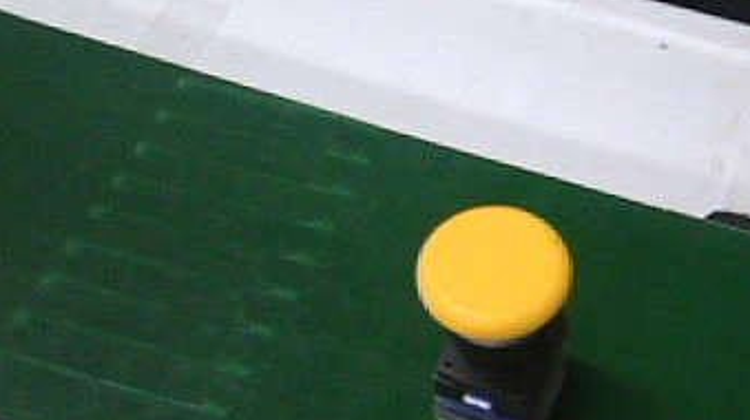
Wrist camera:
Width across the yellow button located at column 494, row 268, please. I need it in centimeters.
3.6 centimeters
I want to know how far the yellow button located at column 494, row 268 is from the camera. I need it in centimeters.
26.4 centimeters
